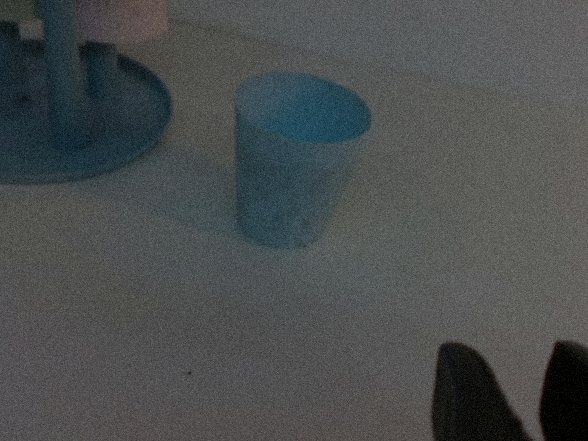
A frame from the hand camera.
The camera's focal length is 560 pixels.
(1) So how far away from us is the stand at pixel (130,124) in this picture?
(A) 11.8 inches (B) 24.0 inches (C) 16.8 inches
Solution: C
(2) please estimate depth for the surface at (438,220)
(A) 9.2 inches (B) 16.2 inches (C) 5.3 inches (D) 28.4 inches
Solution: B
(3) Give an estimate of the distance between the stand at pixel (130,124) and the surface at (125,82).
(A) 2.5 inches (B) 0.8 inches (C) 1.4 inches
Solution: A
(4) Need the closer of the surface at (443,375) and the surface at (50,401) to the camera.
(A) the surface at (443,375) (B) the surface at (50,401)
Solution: A
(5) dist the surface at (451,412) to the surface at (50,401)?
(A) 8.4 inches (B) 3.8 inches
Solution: A
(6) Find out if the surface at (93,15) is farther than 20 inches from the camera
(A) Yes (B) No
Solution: B
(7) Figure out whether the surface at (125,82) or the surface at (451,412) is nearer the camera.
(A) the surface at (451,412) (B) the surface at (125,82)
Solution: A
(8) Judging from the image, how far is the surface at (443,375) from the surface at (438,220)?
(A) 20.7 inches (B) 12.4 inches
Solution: B
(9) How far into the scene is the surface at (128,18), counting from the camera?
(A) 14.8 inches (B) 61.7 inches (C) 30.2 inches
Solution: A
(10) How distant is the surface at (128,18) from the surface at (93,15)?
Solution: 0.9 inches
